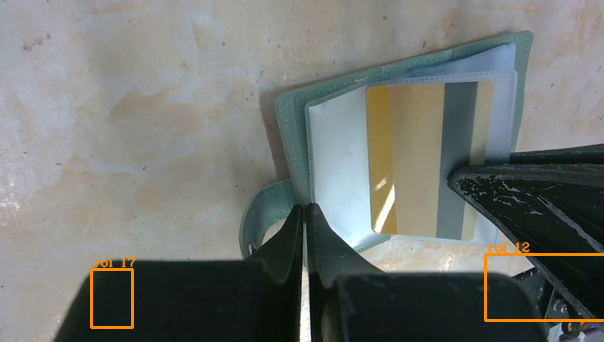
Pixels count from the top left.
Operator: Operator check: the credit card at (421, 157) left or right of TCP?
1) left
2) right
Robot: 2
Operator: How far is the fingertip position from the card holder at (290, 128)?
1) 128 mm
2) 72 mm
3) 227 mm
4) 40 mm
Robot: 4
